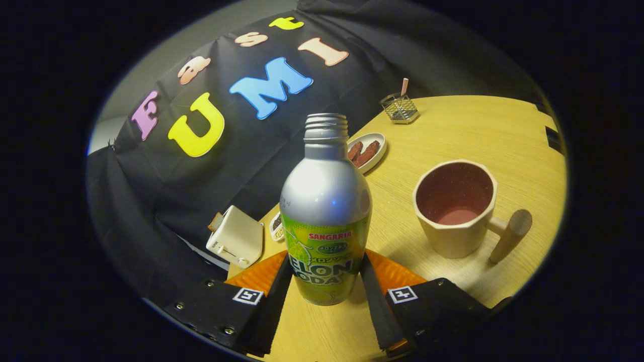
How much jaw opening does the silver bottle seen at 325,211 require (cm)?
5.4 cm
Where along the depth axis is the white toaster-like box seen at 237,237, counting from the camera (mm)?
369 mm
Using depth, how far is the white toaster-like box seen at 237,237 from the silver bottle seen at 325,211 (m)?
0.393 m
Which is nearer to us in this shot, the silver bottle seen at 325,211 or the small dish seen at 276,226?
the silver bottle
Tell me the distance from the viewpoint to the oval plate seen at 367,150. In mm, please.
457 mm
